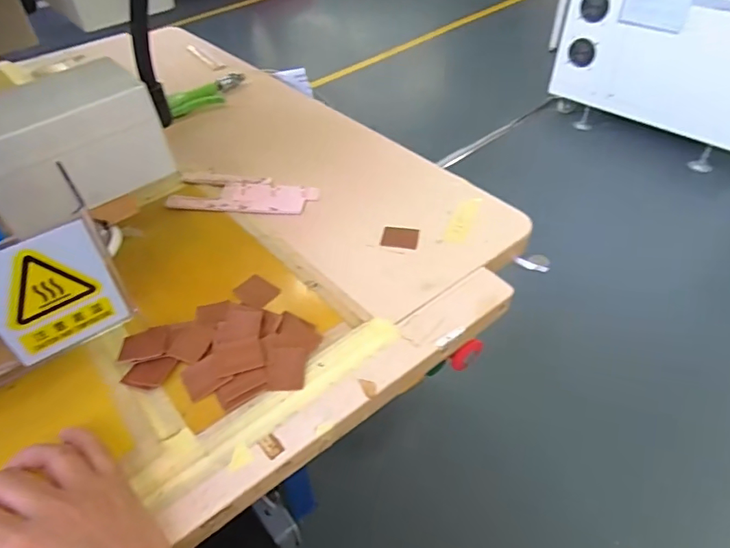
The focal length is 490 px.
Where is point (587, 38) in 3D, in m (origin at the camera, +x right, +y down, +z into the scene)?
(0.867, -0.927, 2.013)

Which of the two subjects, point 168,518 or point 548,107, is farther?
point 548,107

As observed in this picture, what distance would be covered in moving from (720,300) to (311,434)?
2543 millimetres

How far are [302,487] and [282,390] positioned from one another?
0.700m

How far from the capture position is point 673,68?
6.239ft

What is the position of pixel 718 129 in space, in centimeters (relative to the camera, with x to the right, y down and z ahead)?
(126.6, -51.9, 187.9)

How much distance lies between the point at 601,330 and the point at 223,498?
102.05 inches

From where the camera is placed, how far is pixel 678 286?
238.3 cm

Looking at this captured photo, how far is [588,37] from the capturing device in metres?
2.009

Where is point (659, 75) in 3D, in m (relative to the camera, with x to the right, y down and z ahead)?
(1.098, -0.744, 1.943)

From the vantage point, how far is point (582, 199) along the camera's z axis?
2.410 meters

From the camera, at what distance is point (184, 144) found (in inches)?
26.67

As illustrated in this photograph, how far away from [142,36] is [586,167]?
7.441ft

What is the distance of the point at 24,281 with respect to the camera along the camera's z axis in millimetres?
308

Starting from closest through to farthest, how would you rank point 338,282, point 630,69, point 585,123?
point 338,282 → point 630,69 → point 585,123

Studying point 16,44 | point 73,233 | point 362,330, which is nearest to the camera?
point 73,233

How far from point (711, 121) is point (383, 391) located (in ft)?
6.677

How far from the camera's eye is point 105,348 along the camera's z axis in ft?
1.408

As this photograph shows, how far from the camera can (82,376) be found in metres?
0.421

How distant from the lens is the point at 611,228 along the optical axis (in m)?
2.408

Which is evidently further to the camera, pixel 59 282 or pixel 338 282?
pixel 338 282

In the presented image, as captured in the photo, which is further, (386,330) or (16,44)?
(16,44)

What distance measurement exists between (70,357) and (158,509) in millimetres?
163
